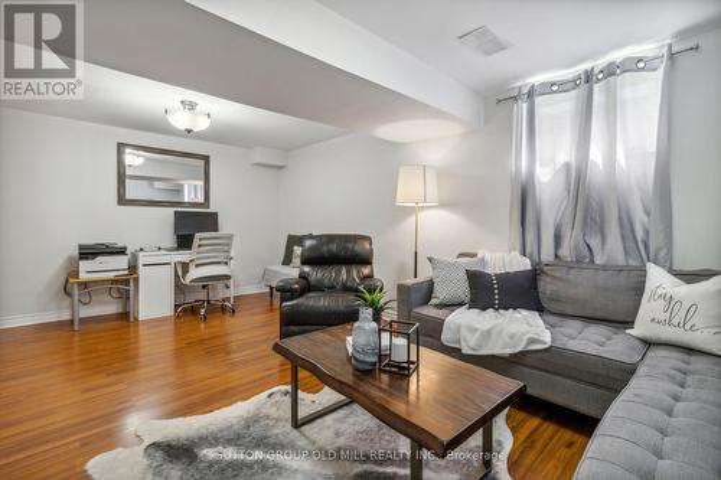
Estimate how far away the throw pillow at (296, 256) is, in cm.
494.5
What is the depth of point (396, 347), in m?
1.52
